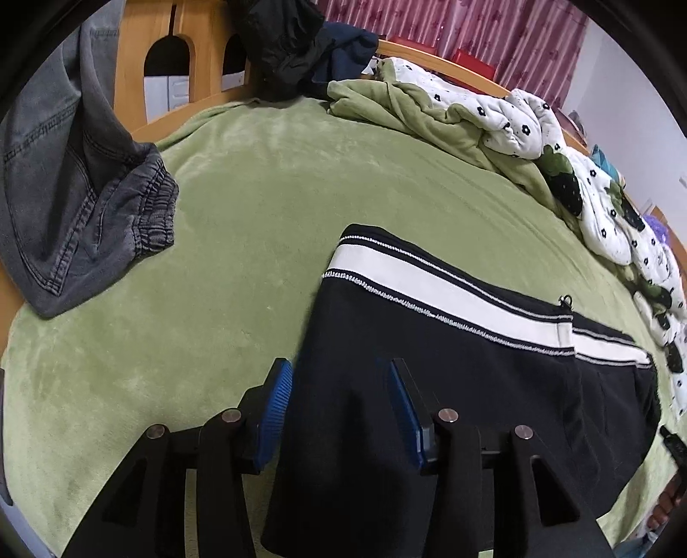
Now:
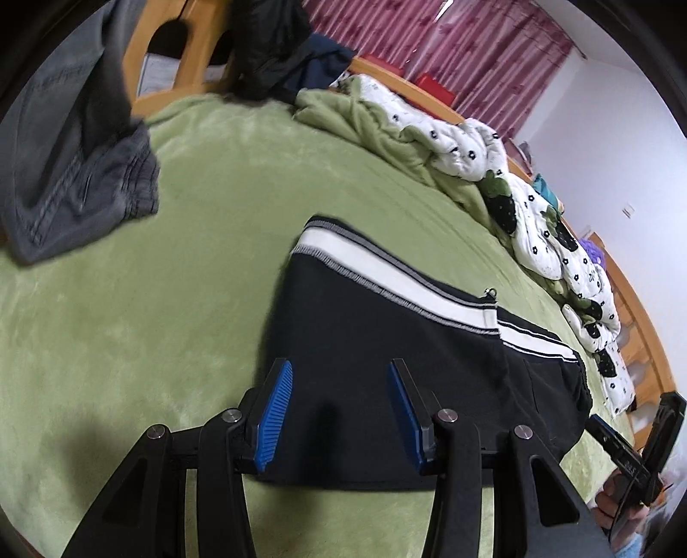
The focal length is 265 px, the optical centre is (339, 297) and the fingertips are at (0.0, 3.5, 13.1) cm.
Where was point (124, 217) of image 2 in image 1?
[136, 255]
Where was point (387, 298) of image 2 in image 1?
[442, 322]
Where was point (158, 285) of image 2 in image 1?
[174, 331]
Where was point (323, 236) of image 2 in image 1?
[360, 252]
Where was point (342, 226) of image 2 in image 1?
[384, 236]
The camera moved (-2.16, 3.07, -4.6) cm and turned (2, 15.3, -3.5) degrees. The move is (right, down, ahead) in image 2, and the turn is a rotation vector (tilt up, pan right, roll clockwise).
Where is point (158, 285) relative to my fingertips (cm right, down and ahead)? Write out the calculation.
Same point in image 1: (174, 331)
Lens distortion: noticeable, but triangulation still works here
Corrected for the turn = (174, 331) rotated by (-2, -15.3, 3.5) degrees = (49, 335)
Shift in x = 49 - 158 = -109 px
Pixels from centre = 49 - 339 = -290 px
Depth = (focal length * move right - pixels from centre * move ahead) / shift = (265 * (-2.16) - (-290) * (-4.6)) / (-109) = (-572.4 - 1334) / (-109) = -1906.4 / (-109) = 17.5 cm
Right of the camera ~ -14.4 cm
Down from the camera ~ -1.0 cm
Offset = (right, down, depth) - fingertips = (-14.4, -1.0, 17.5) - (0.0, 3.5, 13.1) = (-14.4, -4.5, 4.4) cm
If I closed now, would that point be between the fingertips? no
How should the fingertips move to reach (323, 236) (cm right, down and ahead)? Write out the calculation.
Same point in image 1: (360, 252)
Lens distortion: small
Corrected for the turn = (360, 252) rotated by (-2, -15.3, 3.5) degrees = (291, 260)
Shift in x = 291 - 323 = -32 px
Pixels from centre = 291 - 339 = -48 px
Depth = (focal length * move right - pixels from centre * move ahead) / shift = (265 * (-2.16) - (-48) * (-4.6)) / (-32) = (-572.4 - 220.8) / (-32) = -793.2 / (-32) = 24.8 cm
Right of the camera ~ -1.5 cm
Down from the camera ~ -5.9 cm
Offset = (right, down, depth) - fingertips = (-1.5, -5.9, 24.8) - (0.0, 3.5, 13.1) = (-1.5, -9.4, 11.7) cm
If I closed now, would that point be between the fingertips? no
